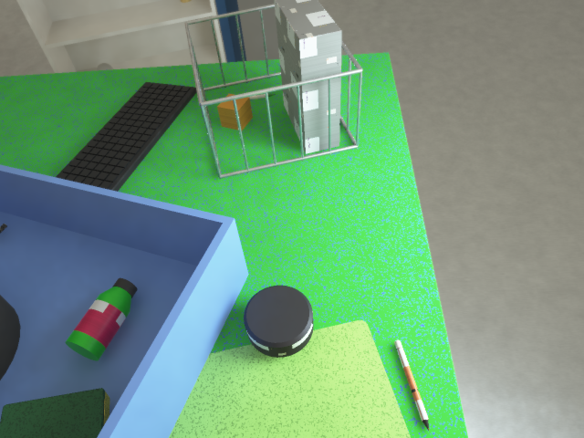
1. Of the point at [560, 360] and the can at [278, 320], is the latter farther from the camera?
no
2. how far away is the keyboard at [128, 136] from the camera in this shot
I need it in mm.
814 millimeters
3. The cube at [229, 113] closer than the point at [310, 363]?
no
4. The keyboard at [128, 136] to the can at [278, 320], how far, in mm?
511 millimeters
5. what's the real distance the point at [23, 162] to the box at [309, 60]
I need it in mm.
593 millimeters
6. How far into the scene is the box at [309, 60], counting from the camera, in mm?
638 millimeters
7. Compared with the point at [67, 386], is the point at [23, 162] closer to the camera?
no
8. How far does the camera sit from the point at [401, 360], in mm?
504 millimeters
